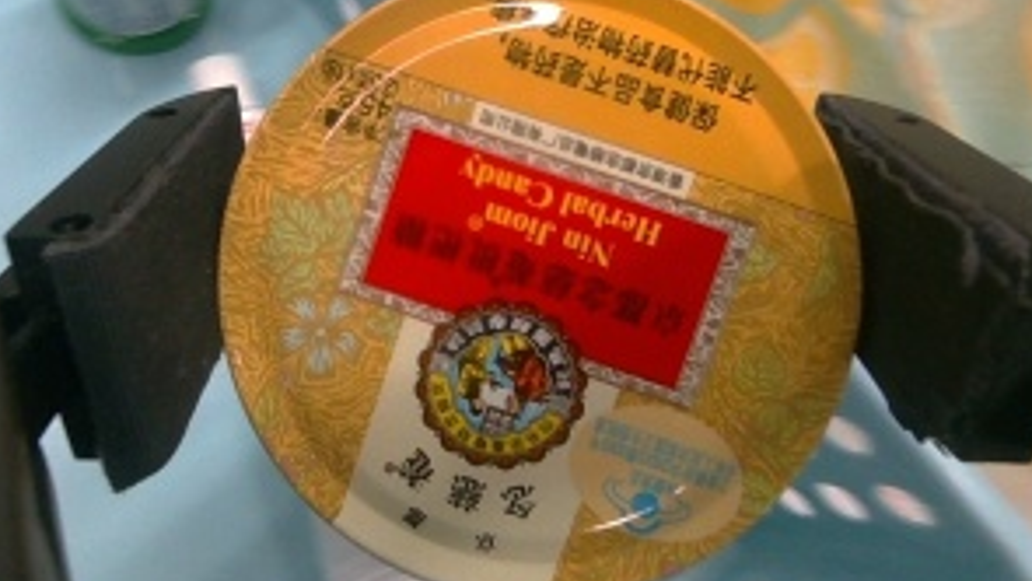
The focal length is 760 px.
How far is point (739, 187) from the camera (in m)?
0.07
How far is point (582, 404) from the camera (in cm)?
7.4
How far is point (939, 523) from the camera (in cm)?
12.1
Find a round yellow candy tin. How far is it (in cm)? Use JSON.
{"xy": [540, 239], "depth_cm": 7.4}
